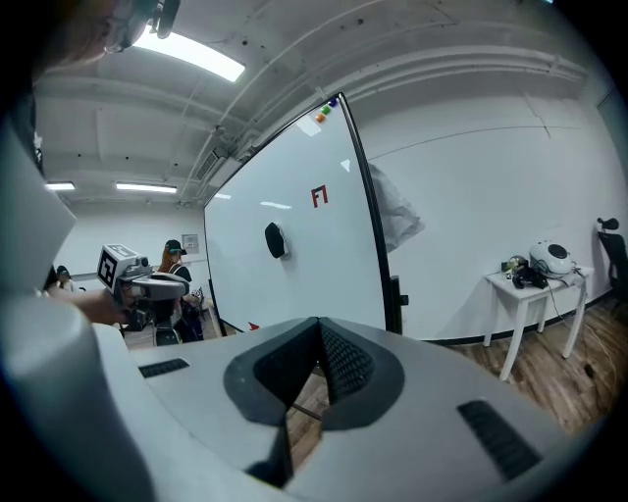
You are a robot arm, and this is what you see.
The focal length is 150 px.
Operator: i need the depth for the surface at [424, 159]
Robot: approximately 117.9cm
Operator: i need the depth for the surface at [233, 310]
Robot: approximately 80.4cm
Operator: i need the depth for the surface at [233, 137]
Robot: approximately 191.8cm
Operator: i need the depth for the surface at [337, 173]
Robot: approximately 38.0cm
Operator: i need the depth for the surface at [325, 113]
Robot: approximately 37.7cm
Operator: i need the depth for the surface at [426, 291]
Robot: approximately 125.8cm
